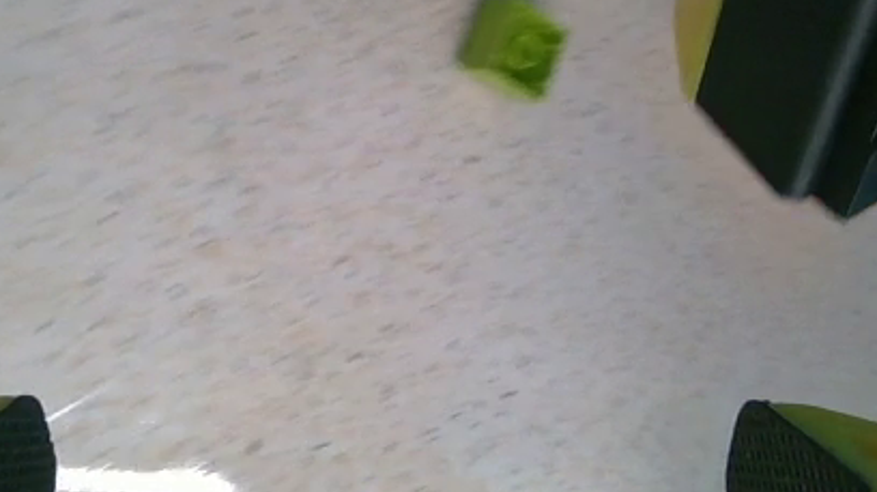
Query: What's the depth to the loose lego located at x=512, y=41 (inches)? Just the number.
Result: 12.6
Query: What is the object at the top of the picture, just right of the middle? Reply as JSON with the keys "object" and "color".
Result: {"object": "toy block", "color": "green"}
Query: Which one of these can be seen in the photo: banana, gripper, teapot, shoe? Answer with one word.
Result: Gripper
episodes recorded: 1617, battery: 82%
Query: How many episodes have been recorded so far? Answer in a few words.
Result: 1617 episodes
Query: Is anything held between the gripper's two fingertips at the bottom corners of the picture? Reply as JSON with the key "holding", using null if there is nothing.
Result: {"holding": null}
